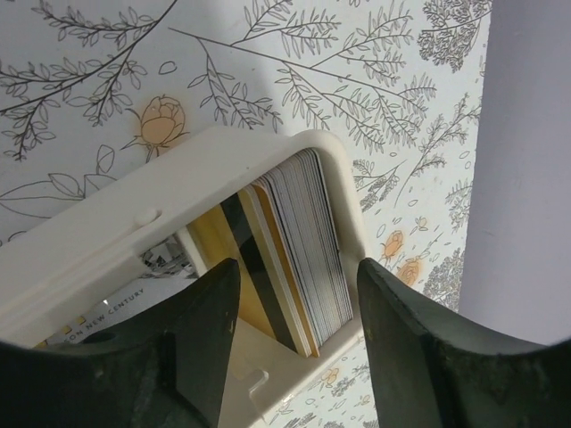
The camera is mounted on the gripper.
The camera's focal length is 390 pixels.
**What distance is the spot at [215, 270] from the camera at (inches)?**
5 in.

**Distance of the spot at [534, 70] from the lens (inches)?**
10 in.

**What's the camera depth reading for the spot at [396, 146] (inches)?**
9 in.

